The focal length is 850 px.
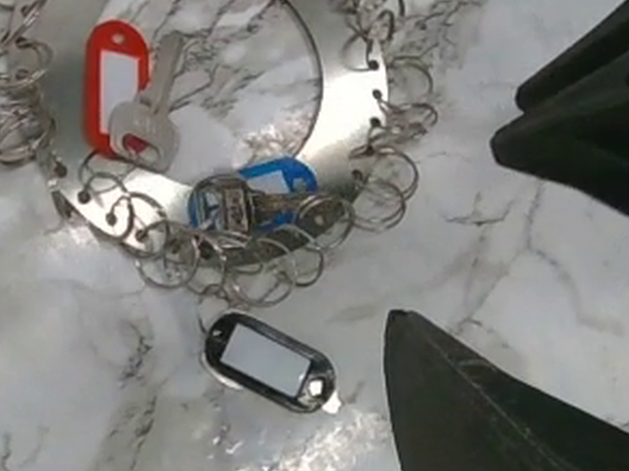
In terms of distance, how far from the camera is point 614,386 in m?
0.35

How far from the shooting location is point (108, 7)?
0.29 meters

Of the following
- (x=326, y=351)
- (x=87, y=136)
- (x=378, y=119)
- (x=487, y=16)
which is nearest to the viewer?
(x=87, y=136)

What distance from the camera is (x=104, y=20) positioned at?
11.25 inches

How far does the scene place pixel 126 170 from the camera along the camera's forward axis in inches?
10.96

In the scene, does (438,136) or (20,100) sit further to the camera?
(438,136)

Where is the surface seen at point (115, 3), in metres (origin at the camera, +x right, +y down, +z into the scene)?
(-0.070, -0.081, 0.288)

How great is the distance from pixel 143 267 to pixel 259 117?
2.78 inches

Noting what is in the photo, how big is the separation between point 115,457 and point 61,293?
0.179 feet

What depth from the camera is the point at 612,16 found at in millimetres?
245

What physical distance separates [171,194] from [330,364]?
80mm

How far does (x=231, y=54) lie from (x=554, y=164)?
0.391 feet

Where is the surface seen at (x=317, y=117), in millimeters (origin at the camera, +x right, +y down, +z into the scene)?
(1, -43, 311)

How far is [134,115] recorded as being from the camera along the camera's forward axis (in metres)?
0.28

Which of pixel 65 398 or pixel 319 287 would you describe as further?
pixel 319 287

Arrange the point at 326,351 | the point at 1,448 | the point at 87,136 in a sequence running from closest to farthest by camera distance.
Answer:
the point at 1,448, the point at 87,136, the point at 326,351

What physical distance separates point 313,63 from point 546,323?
0.445 ft

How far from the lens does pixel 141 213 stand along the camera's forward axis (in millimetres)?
278

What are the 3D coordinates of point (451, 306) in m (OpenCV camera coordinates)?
(0.050, 0.026, 0.324)

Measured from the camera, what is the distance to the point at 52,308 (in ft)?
0.86

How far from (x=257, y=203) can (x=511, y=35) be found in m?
0.14

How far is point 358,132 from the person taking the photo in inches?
12.47

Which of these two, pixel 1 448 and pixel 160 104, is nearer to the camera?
pixel 1 448
